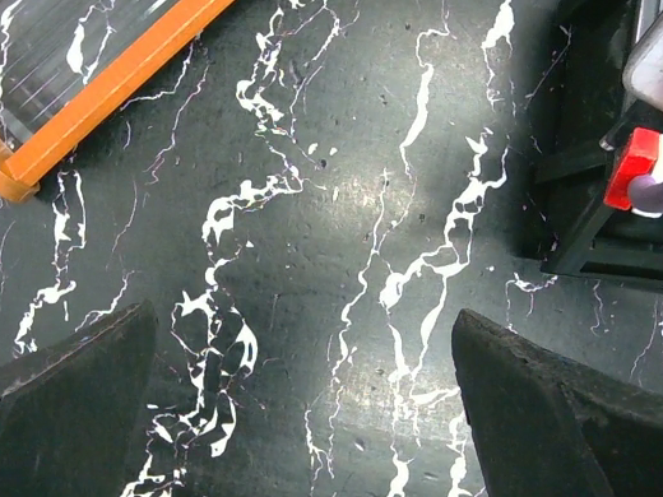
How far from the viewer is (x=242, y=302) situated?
28.4 cm

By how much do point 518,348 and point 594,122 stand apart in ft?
0.59

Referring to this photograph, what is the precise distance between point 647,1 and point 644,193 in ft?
0.43

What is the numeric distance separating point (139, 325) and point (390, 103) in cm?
20.4

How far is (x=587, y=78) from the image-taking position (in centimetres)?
26.2

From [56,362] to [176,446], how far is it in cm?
21.2

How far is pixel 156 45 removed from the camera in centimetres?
25.7

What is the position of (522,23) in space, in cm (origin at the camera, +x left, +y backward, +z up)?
(-10.9, -29.0, 12.8)

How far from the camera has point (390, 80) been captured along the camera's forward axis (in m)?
0.29

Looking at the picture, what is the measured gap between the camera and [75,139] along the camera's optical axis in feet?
0.84

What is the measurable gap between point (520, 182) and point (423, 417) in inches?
5.70

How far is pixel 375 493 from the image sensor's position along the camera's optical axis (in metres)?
0.29

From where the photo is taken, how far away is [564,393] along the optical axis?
3.42 inches

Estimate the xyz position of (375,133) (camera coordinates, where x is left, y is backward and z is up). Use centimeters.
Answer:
(-2.5, -28.7, 6.5)

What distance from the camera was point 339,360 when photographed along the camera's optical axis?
286 mm

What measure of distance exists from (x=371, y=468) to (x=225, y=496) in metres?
0.09

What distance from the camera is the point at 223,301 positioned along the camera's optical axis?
0.930 ft

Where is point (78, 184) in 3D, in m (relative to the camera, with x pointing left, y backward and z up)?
(0.146, -0.281, 0.037)
